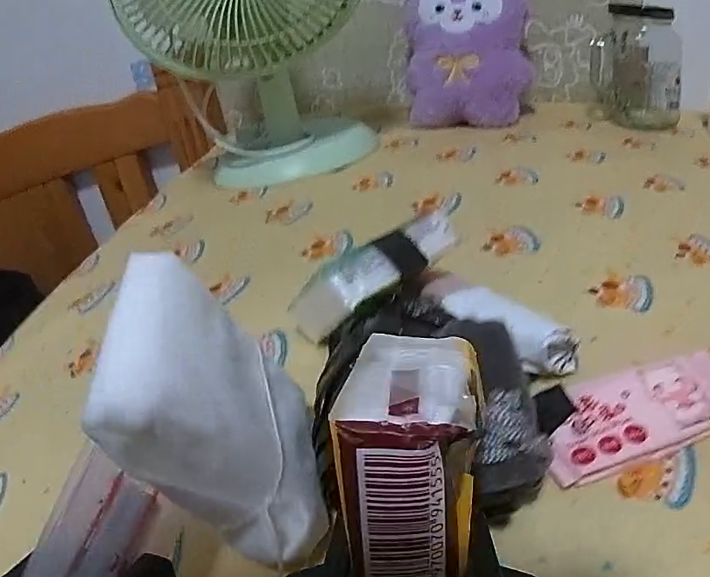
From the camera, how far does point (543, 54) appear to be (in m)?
0.612

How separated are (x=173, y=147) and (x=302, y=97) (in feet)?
0.649

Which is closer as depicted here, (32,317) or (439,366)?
(439,366)

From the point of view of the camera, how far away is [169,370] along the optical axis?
0.415 feet

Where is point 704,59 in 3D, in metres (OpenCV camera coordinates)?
(0.433, -0.324, 0.552)

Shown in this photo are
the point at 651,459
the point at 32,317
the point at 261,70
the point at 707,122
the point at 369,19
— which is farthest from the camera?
the point at 369,19

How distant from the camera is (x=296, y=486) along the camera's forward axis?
0.498 feet

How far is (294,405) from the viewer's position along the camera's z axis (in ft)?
0.570

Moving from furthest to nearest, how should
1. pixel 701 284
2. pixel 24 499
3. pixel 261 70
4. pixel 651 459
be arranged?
pixel 261 70 > pixel 701 284 > pixel 24 499 > pixel 651 459

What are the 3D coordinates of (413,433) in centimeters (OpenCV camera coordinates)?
(0.9, 2.2, 8.0)

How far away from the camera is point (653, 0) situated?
0.534 meters

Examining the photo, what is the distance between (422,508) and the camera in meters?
0.082

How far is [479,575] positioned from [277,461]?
7.7cm

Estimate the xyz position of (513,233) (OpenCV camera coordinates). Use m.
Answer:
(0.100, -0.037, 0.335)

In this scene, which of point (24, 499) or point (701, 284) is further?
point (701, 284)

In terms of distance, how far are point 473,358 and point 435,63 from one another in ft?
1.700

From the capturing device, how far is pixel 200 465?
12.7 cm

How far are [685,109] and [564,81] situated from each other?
0.548ft

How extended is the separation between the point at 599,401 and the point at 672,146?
398mm

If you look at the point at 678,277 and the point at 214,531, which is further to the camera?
the point at 678,277

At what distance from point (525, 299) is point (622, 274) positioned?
63mm

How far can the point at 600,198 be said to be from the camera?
0.367m

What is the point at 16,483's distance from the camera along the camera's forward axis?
8.71 inches
